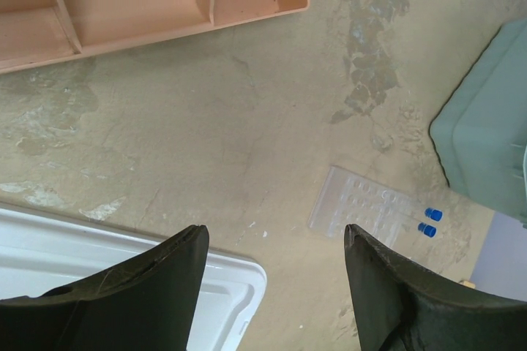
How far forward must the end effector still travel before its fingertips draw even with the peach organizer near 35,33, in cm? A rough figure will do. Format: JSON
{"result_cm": 10}

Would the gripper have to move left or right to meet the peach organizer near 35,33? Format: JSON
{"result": "left"}

